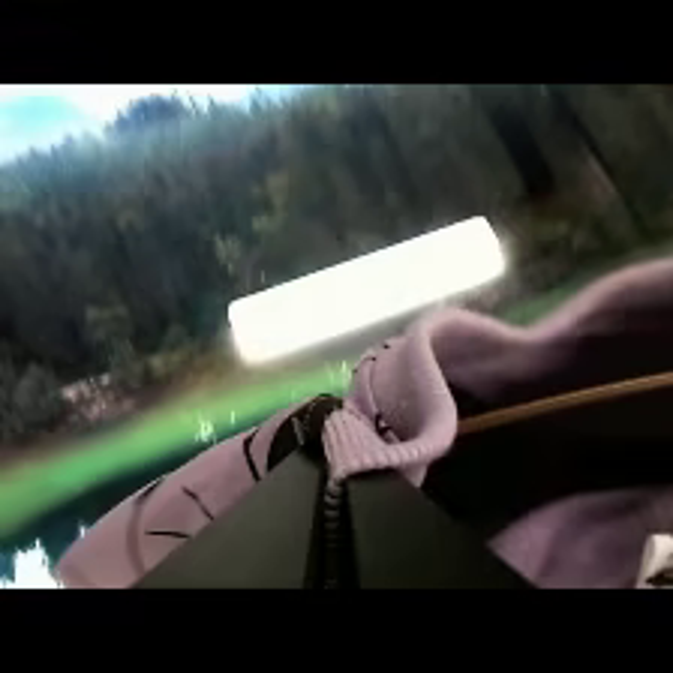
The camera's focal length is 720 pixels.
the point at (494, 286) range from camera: 24 inches
